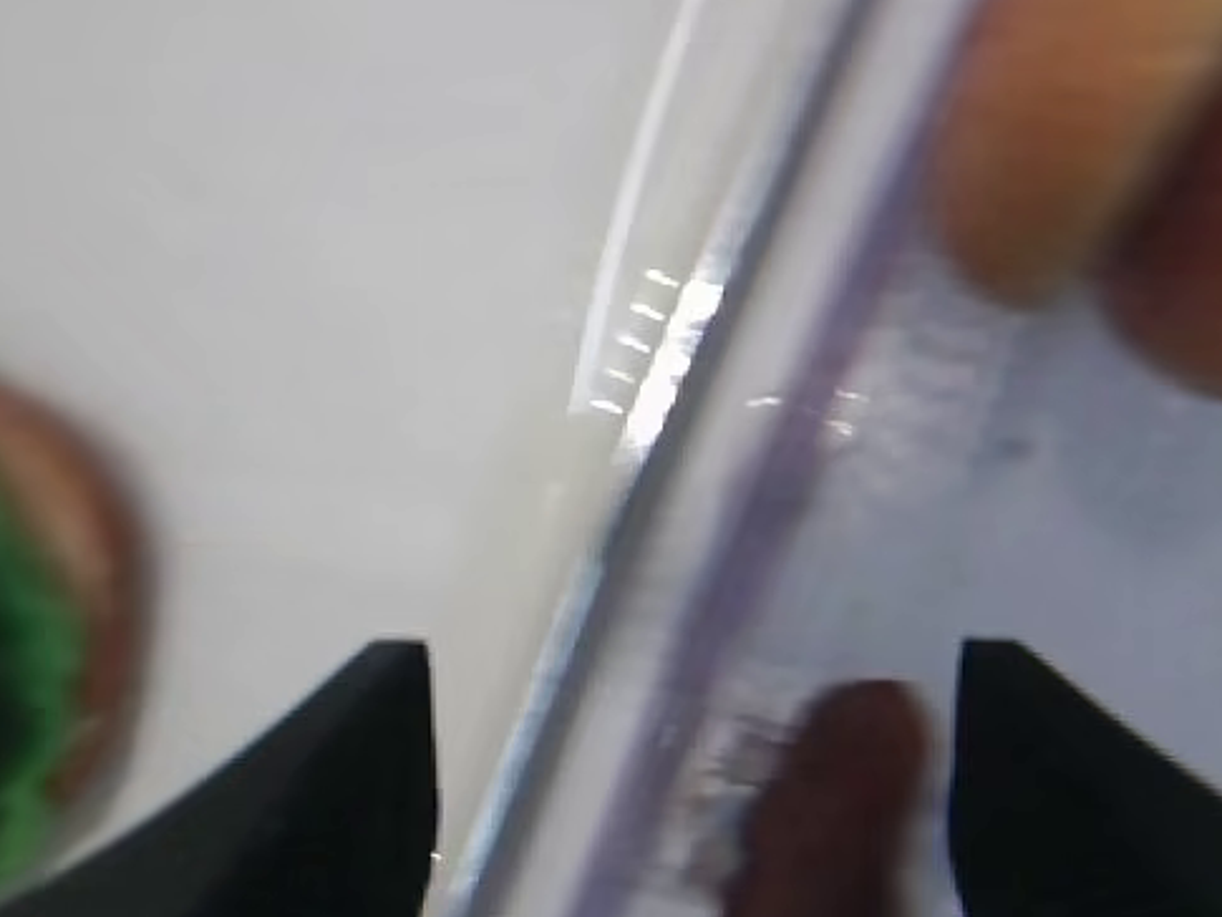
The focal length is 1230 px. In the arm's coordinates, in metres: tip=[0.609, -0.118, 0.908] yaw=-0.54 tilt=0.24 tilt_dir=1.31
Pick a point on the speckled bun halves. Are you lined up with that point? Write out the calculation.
Speckled bun halves: pixel (1145, 129)
Where the gripper would land: (732, 547)
Gap right in the picture ~ 0.039 m
Gap up in the picture ~ 0.064 m
Picture right, in the arm's axes = (cos(yaw), sin(yaw)) = (cos(-0.54), sin(-0.54)) = (0.858, -0.514)
Picture up, in the arm's axes = (-sin(yaw), cos(yaw)) = (0.514, 0.858)
Move = gap right * picture right + gap up * picture up = 0.039 * (0.858, -0.514) + 0.064 * (0.514, 0.858) = (0.066, 0.035) m
New position = tip + move = (0.609, -0.118) + (0.066, 0.035) = (0.675, -0.083) m
Distance to move = sqrt(0.066**2 + 0.035**2) = 0.075 m
Lined up (within 0.02 m)? 0.075 >= 0.02, so no
